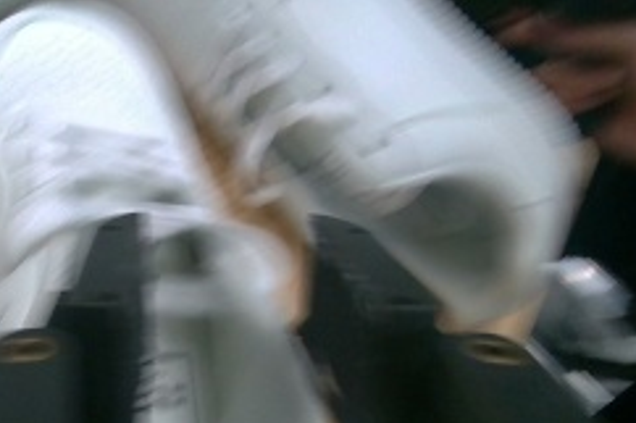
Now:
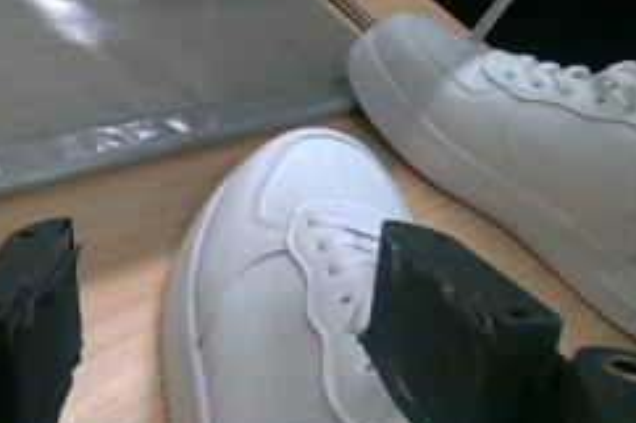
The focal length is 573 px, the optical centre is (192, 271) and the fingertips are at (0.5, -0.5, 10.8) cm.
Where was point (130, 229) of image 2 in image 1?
out of view
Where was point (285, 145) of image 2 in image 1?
[5, 35]
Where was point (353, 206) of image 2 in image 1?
[76, 104]
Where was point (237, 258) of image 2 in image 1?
out of view
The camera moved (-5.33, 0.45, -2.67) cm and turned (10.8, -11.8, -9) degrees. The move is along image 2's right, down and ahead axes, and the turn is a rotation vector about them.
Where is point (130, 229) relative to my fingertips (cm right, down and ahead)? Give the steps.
Same point in image 1: out of view, so can't triangulate
Depth ≈ 26.5 cm
Right of the camera = (x - centre x) × depth / focal length = (130 - 192) × 26.5 / 573 = -2.9 cm
Down from the camera = (y - centre y) × depth / focal length = (229 - 271) × 26.5 / 573 = -1.9 cm
Offset = (right, down, depth) - fingertips = (-2.9, -1.9, 26.5) - (0.5, -0.5, 10.8) = (-3.4, -1.4, 15.7) cm
Between the fingers? no
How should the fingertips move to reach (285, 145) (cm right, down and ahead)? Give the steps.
Same point in image 1: (5, 35)
Lens distortion: small
Corrected for the turn = (5, 35) rotated by (-10.8, 11.8, 9) degrees = (163, 145)
Shift in x = 163 - 285 = -122 px
Pixels from centre = 163 - 192 = -29 px
Depth = (focal length × move right - pixels from centre × move ahead) / shift = (573 × (-5.33) - (-29) × (-2.67)) / (-122) = (-3054.09 - 77.43) / (-122) = -3131.52 / (-122) = 25.7 cm
Right of the camera = (x - centre x) × depth / focal length = (285 - 192) × 25.7 / 573 = 4.2 cm
Down from the camera = (y - centre y) × depth / focal length = (145 - 271) × 25.7 / 573 = -5.7 cm
Offset = (right, down, depth) - fingertips = (4.2, -5.7, 25.7) - (0.5, -0.5, 10.8) = (3.7, -5.2, 14.9) cm
Between the fingers? no
